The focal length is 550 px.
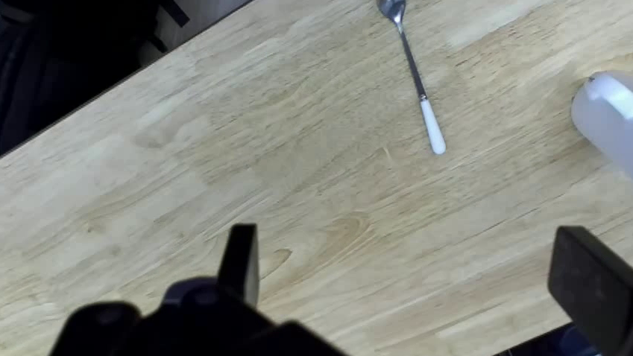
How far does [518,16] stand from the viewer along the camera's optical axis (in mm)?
517

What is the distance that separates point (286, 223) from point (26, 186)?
10.94 inches

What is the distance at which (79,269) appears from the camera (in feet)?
2.024

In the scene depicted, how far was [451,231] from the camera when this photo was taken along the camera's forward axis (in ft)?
2.014

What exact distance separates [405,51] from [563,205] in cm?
25.4

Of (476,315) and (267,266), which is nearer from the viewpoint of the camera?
(267,266)

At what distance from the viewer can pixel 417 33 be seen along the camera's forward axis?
51.9 centimetres

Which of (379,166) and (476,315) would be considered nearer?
(379,166)

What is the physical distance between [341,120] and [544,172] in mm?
226

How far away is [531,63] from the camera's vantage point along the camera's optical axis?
0.536 metres

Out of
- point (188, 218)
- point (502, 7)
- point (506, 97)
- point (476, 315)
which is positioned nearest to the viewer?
point (502, 7)

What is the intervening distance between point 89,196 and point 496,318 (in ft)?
1.624

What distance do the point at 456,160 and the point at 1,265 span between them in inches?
20.40

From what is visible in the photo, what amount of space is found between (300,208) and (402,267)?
0.463ft

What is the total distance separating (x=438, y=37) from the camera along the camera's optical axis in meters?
0.522

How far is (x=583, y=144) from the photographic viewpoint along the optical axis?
576 mm

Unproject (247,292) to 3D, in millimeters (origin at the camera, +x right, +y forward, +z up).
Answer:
(-17, 132, -28)

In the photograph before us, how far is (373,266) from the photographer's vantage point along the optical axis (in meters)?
0.630

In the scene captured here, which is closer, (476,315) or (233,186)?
(233,186)

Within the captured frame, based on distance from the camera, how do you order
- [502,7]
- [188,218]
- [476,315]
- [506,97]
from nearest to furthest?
[502,7] < [506,97] < [188,218] < [476,315]

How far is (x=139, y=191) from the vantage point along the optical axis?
1.896 ft

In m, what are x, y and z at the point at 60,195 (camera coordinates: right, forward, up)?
(-0.273, 0.576, -0.019)

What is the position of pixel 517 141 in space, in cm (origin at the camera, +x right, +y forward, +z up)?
(20.8, 57.1, 3.8)
